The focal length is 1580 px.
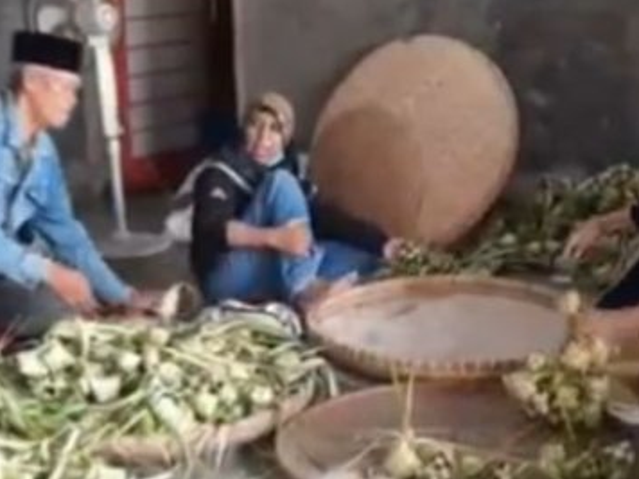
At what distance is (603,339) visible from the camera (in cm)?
340

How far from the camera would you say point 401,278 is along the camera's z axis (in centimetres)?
413

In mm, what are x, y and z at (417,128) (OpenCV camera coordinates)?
(316, -360, 5126)

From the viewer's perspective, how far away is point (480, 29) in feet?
17.2

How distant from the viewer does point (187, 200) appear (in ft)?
18.3

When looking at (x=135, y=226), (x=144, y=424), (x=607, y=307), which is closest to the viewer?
(x=144, y=424)

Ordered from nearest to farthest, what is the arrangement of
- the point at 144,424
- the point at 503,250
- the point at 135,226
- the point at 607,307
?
the point at 144,424, the point at 607,307, the point at 503,250, the point at 135,226

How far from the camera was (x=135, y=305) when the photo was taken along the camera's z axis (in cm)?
387

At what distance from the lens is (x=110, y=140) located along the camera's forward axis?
523 centimetres

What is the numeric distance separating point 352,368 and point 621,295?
2.23ft

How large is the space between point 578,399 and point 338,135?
2.25 metres

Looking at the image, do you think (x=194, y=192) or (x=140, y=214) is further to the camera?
(x=140, y=214)

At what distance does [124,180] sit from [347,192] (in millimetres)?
1151

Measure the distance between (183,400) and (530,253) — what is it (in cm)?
168

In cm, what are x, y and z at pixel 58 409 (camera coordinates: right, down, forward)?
(-54, 35, 325)

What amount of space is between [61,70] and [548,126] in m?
1.98

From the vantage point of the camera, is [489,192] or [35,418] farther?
[489,192]

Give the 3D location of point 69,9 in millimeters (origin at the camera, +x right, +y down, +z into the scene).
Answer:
(-794, -728, 5038)

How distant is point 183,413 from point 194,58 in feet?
10.3

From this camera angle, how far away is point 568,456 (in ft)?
9.74

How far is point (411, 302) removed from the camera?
4.02 m

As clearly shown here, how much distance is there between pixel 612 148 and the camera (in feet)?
16.7
